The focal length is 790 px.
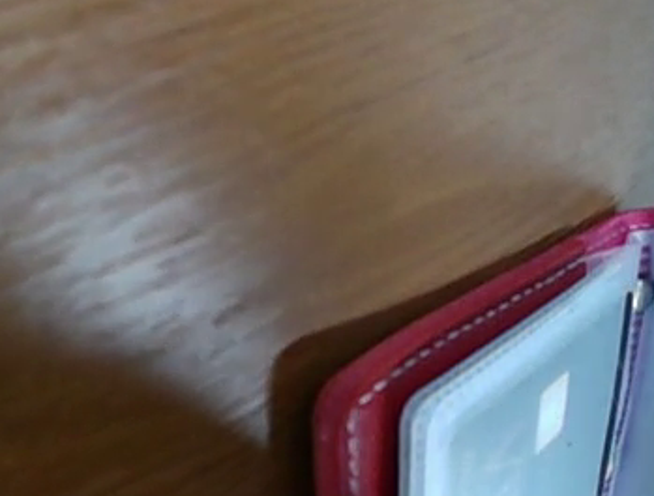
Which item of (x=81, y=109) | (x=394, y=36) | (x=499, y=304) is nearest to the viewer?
(x=81, y=109)

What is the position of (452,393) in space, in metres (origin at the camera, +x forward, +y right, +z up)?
(0.089, 0.014, -0.017)

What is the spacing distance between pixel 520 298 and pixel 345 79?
1.68 inches

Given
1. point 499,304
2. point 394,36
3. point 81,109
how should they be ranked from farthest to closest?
point 499,304 > point 394,36 > point 81,109

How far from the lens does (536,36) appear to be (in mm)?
99

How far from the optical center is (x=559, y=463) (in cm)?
11.5

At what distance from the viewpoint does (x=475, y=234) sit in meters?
0.100

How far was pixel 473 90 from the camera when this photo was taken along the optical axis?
93 mm

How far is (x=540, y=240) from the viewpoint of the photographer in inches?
4.46

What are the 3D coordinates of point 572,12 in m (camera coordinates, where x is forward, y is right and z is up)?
(0.104, 0.035, 0.033)

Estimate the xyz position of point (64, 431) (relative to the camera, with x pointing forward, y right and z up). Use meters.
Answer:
(0.066, -0.023, -0.017)

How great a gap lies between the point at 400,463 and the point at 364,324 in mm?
17

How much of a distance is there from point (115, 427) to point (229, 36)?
0.121 ft

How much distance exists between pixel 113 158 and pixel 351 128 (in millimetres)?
27

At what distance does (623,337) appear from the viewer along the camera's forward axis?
0.122 m

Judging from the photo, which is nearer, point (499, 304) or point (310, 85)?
point (310, 85)

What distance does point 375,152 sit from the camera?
3.30 inches

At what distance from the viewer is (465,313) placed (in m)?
0.098

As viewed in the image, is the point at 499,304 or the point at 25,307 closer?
the point at 25,307

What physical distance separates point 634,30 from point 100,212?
3.69 inches

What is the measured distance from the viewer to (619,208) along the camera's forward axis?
0.130m

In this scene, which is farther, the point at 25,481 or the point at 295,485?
the point at 295,485
